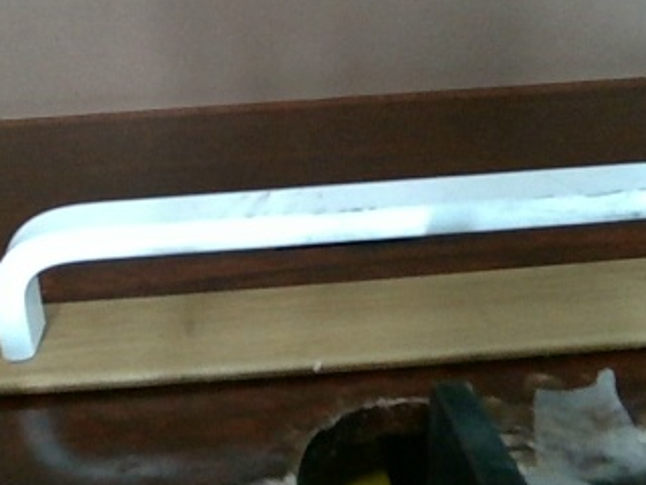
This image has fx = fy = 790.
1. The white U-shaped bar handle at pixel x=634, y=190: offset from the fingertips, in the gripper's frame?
Right by 9.3 cm, up by 4.8 cm, forward by 0.7 cm.
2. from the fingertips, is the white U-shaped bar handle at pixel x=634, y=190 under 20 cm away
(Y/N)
Y.
